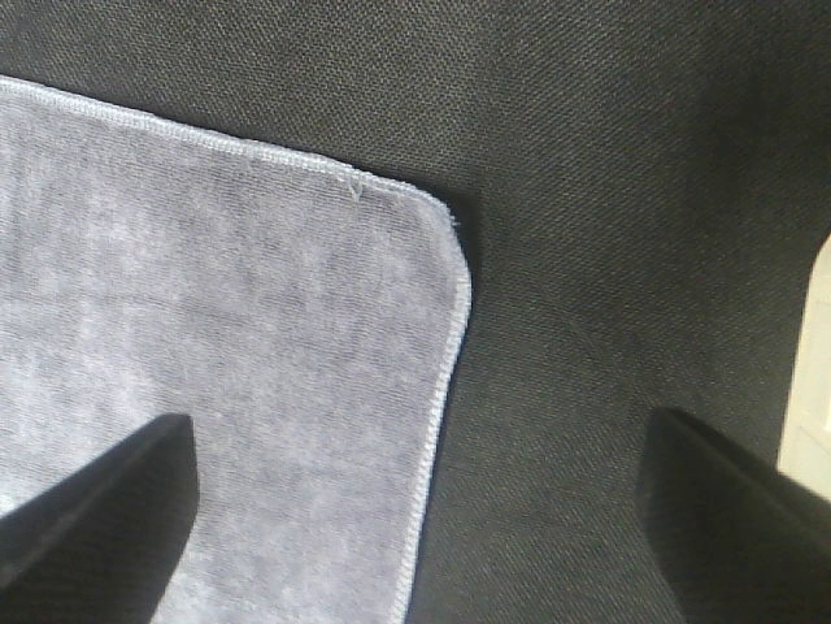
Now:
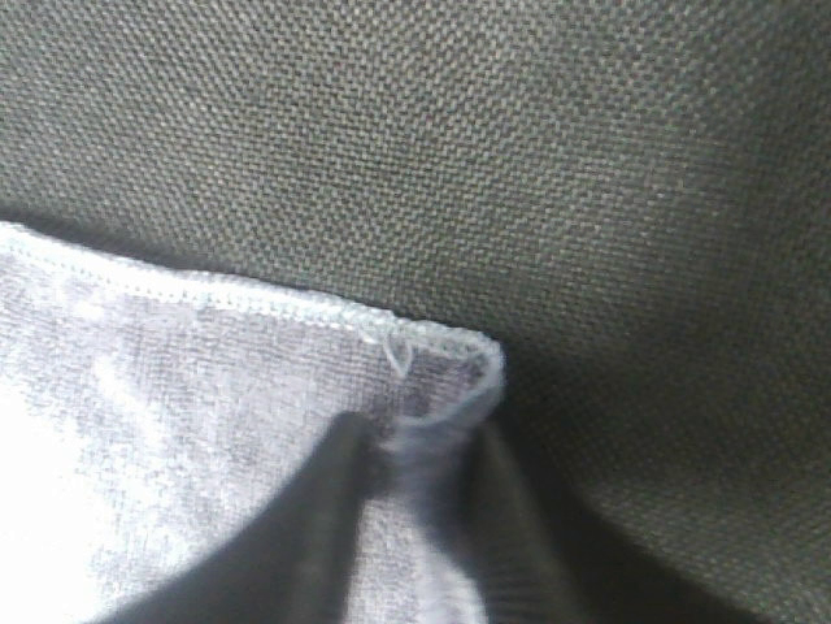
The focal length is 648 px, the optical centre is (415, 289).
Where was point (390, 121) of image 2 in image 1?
[353, 64]
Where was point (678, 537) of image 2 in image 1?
[490, 272]
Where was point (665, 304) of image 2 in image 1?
[483, 156]
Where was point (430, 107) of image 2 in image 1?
[373, 58]
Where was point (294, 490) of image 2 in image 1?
on the gripper
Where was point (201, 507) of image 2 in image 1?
[246, 273]
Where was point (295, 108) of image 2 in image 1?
[305, 56]
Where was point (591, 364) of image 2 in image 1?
[450, 187]
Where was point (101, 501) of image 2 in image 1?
[187, 274]
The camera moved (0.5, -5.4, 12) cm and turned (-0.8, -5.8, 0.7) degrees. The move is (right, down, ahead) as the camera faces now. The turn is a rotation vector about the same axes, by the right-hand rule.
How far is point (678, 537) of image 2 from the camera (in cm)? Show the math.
Match in image 1: (490, 272)
Lens distortion: small
Corrected for the turn = (490, 272) rotated by (0.8, 5.8, -0.7) degrees = (557, 261)
Disparity in y = 261 − 537 = -276 px
Pixels from centre = 261 − 289 = -28 px
Depth = (focal length × move down − pixels from centre × move ahead) ÷ disparity = (648 × (-5.4) − (-28) × 12) ÷ (-276) = (-3499.2 − (-336)) ÷ (-276) = -3163.2 ÷ (-276) = 11.5 cm
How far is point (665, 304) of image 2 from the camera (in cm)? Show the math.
Match in image 1: (483, 156)
Lens distortion: small
Corrected for the turn = (483, 156) rotated by (0.8, 5.8, -0.7) degrees = (549, 143)
Disparity in y = 143 − 304 = -161 px
Pixels from centre = 143 − 289 = -146 px
Depth = (focal length × move down − pixels from centre × move ahead) ÷ disparity = (648 × (-5.4) − (-146) × 12) ÷ (-161) = (-3499.2 − (-1752)) ÷ (-161) = -1747.2 ÷ (-161) = 10.9 cm
